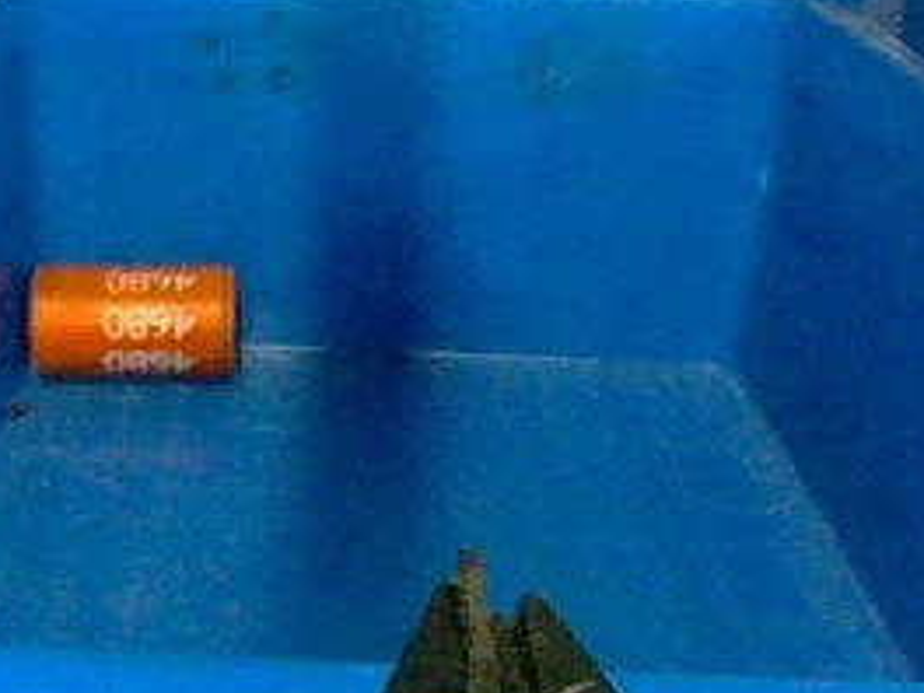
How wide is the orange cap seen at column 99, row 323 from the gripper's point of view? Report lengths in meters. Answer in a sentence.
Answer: Edge to edge, the orange cap seen at column 99, row 323 spans 0.043 m.
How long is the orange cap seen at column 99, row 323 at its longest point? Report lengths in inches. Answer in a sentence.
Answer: Lengthwise, the orange cap seen at column 99, row 323 comes in at around 3.1 in.
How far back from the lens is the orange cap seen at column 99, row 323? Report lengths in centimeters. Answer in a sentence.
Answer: Along the camera's viewing axis, the orange cap seen at column 99, row 323 is 54.4 cm out.
